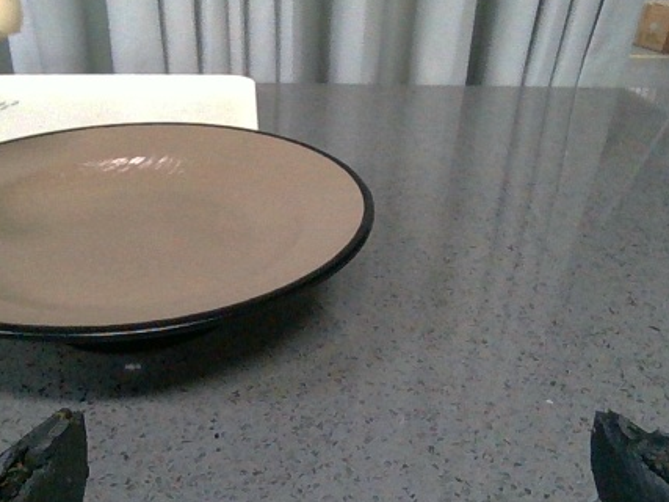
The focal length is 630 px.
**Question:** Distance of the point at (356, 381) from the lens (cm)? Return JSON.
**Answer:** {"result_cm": 24.8}

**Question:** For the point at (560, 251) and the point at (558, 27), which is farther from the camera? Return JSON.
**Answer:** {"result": "point at (558, 27)"}

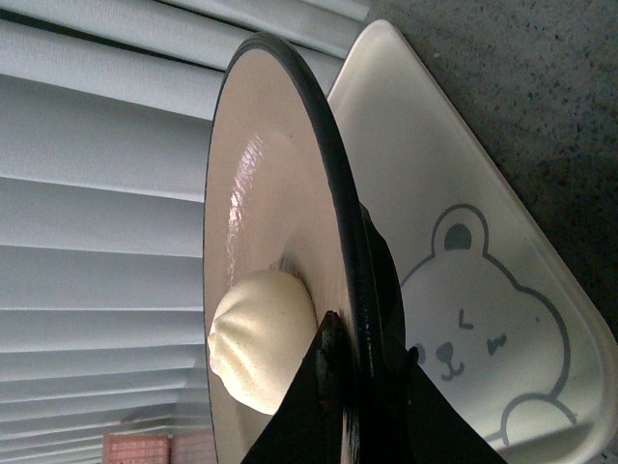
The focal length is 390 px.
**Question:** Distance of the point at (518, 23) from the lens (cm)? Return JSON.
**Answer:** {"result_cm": 16.0}

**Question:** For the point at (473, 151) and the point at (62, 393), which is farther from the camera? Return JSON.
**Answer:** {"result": "point at (62, 393)"}

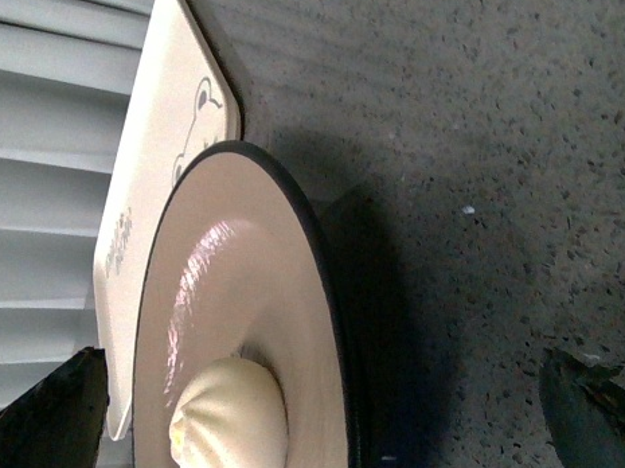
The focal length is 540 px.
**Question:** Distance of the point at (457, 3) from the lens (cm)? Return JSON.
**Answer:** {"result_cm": 18.5}

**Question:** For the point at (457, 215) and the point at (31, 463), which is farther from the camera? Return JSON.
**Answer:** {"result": "point at (457, 215)"}

